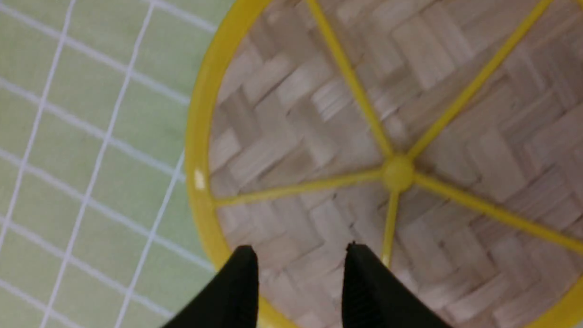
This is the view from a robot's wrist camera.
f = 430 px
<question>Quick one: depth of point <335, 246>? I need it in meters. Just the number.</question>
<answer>0.220</answer>
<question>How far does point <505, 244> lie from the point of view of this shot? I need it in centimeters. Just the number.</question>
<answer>20.1</answer>
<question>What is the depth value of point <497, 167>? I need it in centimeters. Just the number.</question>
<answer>19.4</answer>
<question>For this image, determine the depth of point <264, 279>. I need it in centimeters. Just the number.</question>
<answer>23.1</answer>
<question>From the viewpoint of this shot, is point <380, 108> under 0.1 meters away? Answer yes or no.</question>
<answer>No.</answer>
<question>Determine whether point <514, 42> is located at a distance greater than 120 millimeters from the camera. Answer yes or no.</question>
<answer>Yes.</answer>
